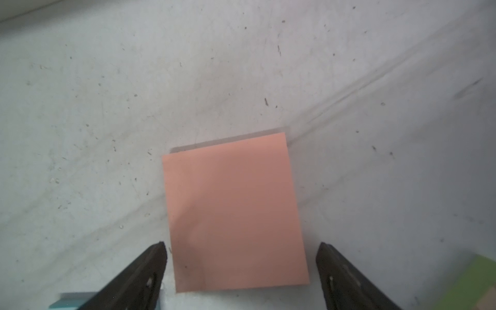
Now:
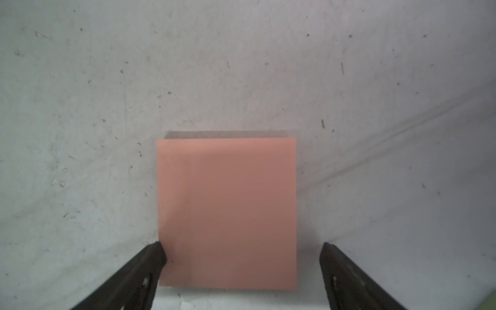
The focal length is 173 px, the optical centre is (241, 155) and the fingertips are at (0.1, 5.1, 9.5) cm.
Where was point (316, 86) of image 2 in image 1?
[257, 70]
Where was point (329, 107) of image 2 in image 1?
[270, 86]
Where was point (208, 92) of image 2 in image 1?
[165, 90]
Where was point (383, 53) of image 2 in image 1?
[316, 30]
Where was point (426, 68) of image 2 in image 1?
[359, 36]
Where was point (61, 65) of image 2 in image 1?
[57, 87]
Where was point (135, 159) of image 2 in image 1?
[111, 154]
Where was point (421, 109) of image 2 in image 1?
[361, 74]
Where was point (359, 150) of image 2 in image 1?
[304, 121]
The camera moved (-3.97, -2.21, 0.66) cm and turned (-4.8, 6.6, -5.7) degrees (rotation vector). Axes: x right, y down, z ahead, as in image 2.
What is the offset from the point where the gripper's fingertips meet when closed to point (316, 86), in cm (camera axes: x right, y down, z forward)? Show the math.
Same point in image 1: (257, 70)
Lens distortion: small
Corrected for the turn = (257, 70) rotated by (4.8, -6.6, 5.7) degrees = (247, 53)
Disparity in x = 247 - 316 = -69 px
Pixels from centre = 247 - 241 = 6 px
Depth = (focal length * move right - pixels from centre * move ahead) / disparity = (173 * (-3.97) - 6 * 0.66) / (-69) = (-686.81 - 3.96) / (-69) = -690.77 / (-69) = 10.0 cm
Right of the camera: about 4.3 cm
Down from the camera: about -3.7 cm
Offset = (right, down, depth) - fingertips = (4.3, -3.7, 10.0) - (0.1, 5.1, 9.5) = (4.2, -8.8, 0.5) cm
Between the fingers? no
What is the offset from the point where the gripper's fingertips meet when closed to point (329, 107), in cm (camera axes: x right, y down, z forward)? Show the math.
Same point in image 1: (270, 86)
Lens distortion: small
Corrected for the turn = (270, 86) rotated by (4.8, -6.6, 5.7) degrees = (258, 72)
Disparity in x = 258 - 329 = -71 px
Pixels from centre = 258 - 241 = 17 px
Depth = (focal length * move right - pixels from centre * move ahead) / disparity = (173 * (-3.97) - 17 * 0.66) / (-71) = (-686.81 - 11.22) / (-71) = -698.03 / (-71) = 9.8 cm
Right of the camera: about 5.0 cm
Down from the camera: about -2.5 cm
Offset = (right, down, depth) - fingertips = (5.0, -2.5, 9.8) - (0.1, 5.1, 9.5) = (4.9, -7.6, 0.3) cm
Between the fingers? no
